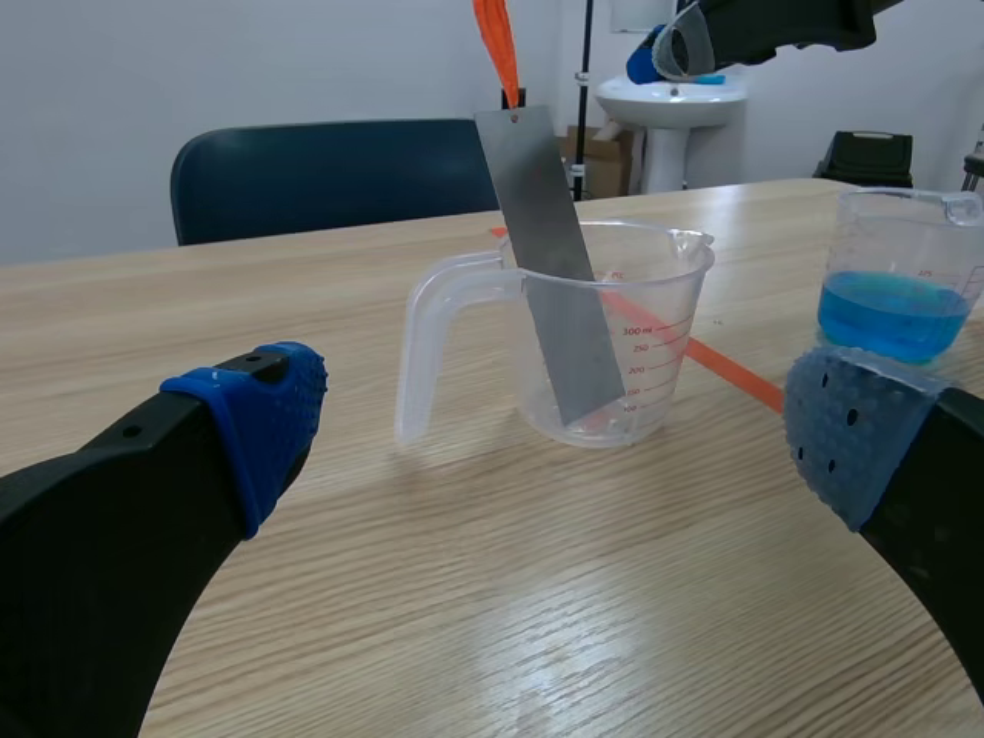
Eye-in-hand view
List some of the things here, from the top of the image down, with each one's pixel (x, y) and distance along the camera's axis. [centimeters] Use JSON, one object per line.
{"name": "white pedestal sink", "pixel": [669, 111], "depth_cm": 208.6}
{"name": "cardboard box", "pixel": [608, 163], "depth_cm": 223.4}
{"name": "dark blue chair", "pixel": [268, 180], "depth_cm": 68.2}
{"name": "clear plastic measuring cup", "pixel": [904, 275], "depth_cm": 32.7}
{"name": "clear plastic measuring cup", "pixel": [694, 279], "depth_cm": 23.6}
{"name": "blue liquid", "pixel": [904, 319], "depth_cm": 34.0}

